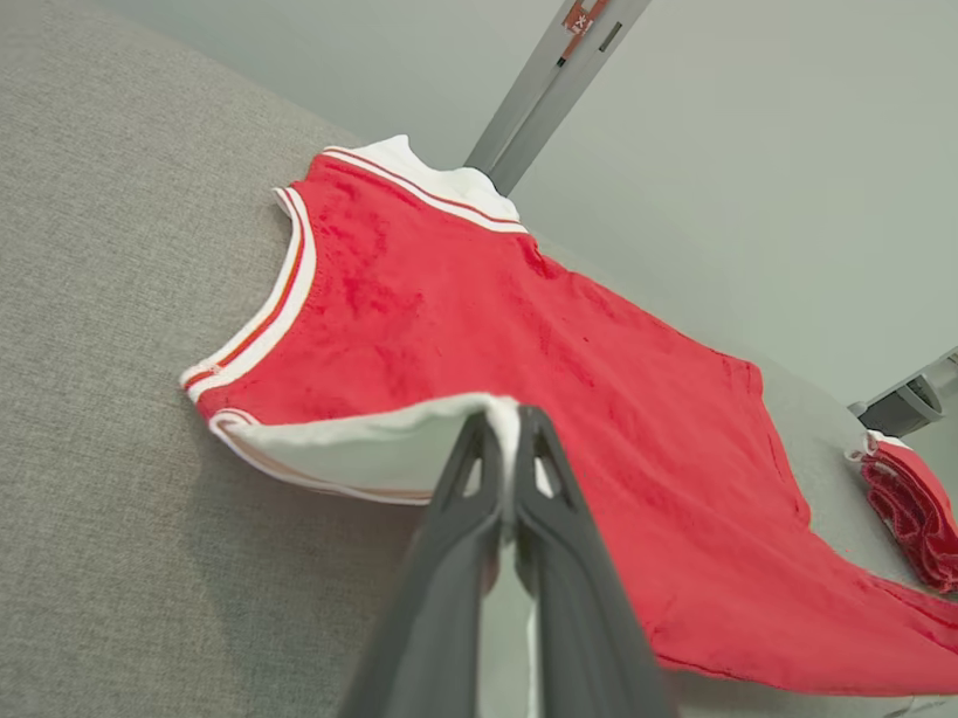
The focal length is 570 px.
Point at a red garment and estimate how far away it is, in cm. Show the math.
Position in the image: (908, 495)
Endpoints: (900, 544), (951, 509)
Apparent span = sqrt((951 - 900)**2 + (544 - 509)**2) = 62 px
Physical span ~ 5.3 cm
Distance = focal length * physical span / apparent span = 570 * 5.3 / 62 = 48.7 cm
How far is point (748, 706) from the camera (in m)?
0.303
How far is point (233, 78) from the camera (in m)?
0.390
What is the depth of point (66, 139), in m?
0.268
